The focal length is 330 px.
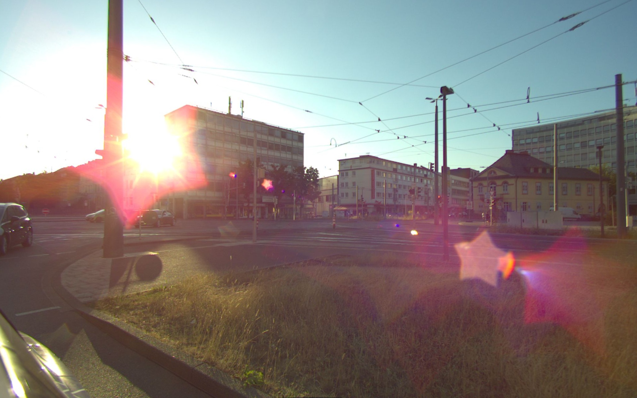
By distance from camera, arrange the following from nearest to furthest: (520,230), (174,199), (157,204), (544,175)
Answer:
(520,230) → (174,199) → (157,204) → (544,175)

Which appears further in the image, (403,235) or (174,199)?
(174,199)

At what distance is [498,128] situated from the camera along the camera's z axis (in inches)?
642

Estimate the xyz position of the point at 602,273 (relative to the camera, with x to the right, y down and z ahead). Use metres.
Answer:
(5.54, 1.41, 6.33)

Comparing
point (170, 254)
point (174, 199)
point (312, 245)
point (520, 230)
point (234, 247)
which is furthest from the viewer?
point (174, 199)

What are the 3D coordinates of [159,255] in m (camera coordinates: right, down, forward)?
(-4.73, 1.72, 10.16)

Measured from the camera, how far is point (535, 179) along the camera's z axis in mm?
70306

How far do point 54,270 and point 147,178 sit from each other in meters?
76.0

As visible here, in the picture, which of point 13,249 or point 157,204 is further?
point 157,204

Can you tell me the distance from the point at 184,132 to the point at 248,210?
17427 millimetres

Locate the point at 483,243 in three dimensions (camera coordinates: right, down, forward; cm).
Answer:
(720, 188, 1404)

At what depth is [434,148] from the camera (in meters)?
38.0

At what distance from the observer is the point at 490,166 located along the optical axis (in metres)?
72.9

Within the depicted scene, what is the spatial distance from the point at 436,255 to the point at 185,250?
811 centimetres

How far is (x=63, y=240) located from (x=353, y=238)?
13.9m

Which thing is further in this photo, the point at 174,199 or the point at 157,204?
the point at 157,204

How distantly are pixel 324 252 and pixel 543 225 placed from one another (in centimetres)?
1604

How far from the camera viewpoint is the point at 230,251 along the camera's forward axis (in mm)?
10767

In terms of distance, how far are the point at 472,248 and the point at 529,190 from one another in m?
70.1

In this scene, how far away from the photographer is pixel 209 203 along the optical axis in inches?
2311

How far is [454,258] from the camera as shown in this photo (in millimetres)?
8839

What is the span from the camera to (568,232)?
61.9 feet

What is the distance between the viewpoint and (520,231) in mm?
20372
